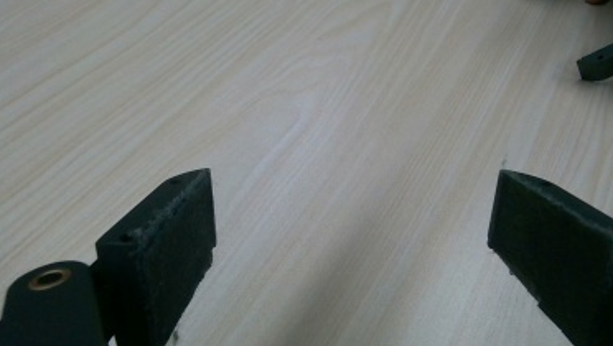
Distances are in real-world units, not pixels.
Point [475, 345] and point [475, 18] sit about 22 centimeters from each other.
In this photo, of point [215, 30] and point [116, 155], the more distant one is point [215, 30].
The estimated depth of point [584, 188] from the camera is 19 centimeters.
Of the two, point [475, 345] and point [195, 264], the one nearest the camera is point [195, 264].
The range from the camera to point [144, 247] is 7 centimeters.
